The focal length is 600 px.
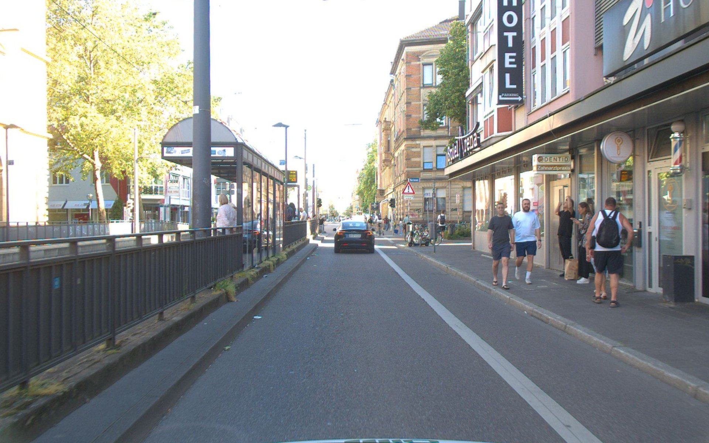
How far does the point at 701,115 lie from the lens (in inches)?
378

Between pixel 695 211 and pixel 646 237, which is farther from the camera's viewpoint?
pixel 646 237

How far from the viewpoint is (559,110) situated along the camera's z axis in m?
12.5

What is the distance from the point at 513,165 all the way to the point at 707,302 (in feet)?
33.2

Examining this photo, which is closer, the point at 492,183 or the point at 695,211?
the point at 695,211

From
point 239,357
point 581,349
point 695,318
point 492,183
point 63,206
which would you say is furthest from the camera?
point 63,206

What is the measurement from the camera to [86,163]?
179ft

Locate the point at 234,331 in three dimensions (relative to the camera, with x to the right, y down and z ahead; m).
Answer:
(-1.60, 1.37, 7.57)

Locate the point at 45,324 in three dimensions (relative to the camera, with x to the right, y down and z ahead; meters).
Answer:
(-2.15, 0.69, 4.07)

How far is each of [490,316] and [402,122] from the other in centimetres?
5008

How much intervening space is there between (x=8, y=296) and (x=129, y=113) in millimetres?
46455

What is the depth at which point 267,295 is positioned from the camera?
10921 mm

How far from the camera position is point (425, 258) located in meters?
23.9

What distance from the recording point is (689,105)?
359 inches

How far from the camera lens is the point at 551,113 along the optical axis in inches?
572

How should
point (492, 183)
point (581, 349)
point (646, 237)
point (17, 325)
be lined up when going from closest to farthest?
point (17, 325) < point (581, 349) < point (646, 237) < point (492, 183)

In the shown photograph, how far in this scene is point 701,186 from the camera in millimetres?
9578

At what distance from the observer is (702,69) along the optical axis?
25.9 ft

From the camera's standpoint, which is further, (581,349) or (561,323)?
(561,323)

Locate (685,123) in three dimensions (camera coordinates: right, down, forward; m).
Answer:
(5.28, -1.46, 9.69)

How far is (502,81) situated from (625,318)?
353 inches

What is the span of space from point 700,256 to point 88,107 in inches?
1565

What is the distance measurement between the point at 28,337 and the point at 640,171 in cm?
1082
